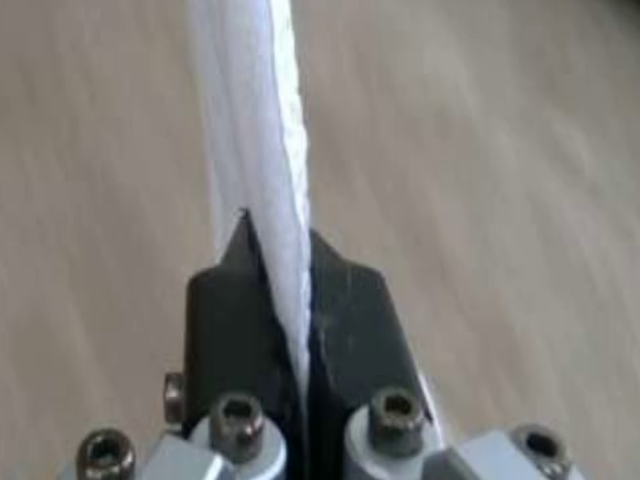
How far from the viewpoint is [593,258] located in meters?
0.91

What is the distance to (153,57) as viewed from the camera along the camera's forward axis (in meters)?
0.71

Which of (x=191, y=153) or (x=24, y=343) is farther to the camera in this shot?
(x=191, y=153)

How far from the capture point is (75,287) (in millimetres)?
467

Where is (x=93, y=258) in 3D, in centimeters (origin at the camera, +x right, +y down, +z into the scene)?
(-17.6, 1.1, 49.1)

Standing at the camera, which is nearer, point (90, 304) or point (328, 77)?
point (90, 304)

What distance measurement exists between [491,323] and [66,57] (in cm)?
48.0

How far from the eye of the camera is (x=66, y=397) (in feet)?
1.34

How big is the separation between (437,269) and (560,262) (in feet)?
0.73

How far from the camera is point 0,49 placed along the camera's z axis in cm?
59.3

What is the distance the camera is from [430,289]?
690mm

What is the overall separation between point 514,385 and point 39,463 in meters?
0.46

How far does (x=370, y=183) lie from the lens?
2.502 ft

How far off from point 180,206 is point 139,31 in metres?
0.23

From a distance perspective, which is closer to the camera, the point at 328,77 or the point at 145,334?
the point at 145,334

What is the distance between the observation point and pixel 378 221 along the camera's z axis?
72.1 cm

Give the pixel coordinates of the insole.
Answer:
(249, 43)

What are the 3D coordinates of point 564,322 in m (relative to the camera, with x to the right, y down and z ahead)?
(0.270, 0.070, 0.783)
